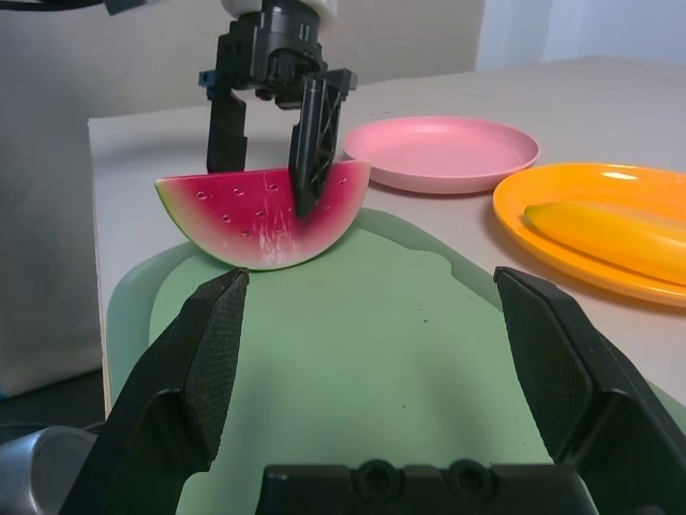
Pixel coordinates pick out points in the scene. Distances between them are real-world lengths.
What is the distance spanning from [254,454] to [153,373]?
106 millimetres

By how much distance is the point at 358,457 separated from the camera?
168 mm

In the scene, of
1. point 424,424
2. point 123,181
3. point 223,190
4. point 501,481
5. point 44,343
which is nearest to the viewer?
point 501,481

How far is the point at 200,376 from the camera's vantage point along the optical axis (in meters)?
0.087

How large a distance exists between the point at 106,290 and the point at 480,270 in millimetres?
243

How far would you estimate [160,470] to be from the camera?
0.078 metres

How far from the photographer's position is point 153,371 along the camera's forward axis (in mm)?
82

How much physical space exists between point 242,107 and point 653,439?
0.975 ft

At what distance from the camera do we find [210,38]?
0.874m

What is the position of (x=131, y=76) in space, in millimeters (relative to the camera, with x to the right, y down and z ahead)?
(-420, -367, 852)

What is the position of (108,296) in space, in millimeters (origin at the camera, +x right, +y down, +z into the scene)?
(-147, 25, 269)

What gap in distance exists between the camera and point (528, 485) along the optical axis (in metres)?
0.060

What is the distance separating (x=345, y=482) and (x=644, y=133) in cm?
57.2

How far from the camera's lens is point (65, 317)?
40.89 inches

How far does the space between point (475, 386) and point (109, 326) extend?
0.204 m

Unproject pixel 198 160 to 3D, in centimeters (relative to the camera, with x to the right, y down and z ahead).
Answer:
(-15.5, -10.8, 47.2)

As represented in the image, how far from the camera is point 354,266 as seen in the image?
28.0 centimetres

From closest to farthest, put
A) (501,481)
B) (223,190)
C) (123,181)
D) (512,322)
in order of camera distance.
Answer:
(501,481)
(512,322)
(223,190)
(123,181)

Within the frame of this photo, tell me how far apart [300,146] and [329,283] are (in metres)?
0.085

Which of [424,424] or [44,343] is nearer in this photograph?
[424,424]

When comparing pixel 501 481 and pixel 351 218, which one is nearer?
pixel 501 481

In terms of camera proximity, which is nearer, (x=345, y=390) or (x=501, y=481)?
(x=501, y=481)

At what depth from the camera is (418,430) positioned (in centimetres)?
17.7
